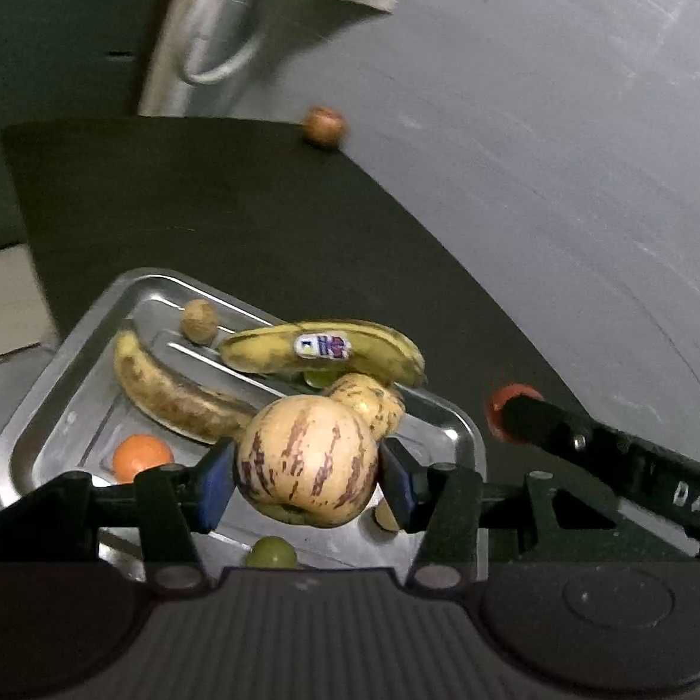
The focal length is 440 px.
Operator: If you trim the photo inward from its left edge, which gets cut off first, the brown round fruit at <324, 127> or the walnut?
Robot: The walnut
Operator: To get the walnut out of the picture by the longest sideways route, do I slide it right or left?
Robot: Right
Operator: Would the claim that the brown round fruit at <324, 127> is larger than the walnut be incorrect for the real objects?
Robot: No
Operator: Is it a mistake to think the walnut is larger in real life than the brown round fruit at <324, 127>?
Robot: Yes
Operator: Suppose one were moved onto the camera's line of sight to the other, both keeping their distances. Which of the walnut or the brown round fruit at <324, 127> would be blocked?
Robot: The brown round fruit
